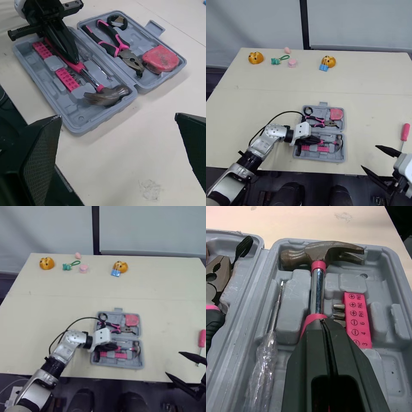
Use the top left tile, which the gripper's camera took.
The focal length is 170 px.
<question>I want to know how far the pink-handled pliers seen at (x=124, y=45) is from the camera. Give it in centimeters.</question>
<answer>31.3 centimeters</answer>
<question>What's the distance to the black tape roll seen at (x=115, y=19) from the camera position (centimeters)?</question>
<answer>37.9 centimeters</answer>
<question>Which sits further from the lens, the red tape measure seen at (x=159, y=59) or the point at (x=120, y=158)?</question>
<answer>the red tape measure seen at (x=159, y=59)</answer>
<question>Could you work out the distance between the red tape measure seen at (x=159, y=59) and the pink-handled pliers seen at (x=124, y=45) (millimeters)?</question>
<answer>68 millimeters</answer>
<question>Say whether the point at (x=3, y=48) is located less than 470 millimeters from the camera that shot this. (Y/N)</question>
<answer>Y</answer>
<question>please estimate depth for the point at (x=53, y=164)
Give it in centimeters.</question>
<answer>8.5 centimeters</answer>
